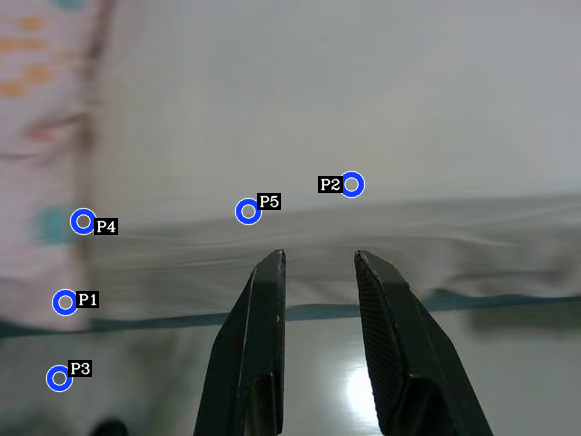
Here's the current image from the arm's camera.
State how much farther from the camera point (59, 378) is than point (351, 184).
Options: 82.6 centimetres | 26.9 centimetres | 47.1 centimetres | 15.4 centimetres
47.1 centimetres
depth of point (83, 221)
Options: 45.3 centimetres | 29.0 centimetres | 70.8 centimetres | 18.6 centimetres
29.0 centimetres
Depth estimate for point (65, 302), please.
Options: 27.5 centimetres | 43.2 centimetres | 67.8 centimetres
27.5 centimetres
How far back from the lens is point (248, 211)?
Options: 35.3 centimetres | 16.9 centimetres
35.3 centimetres
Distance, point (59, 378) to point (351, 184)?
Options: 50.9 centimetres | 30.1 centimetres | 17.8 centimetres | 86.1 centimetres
86.1 centimetres
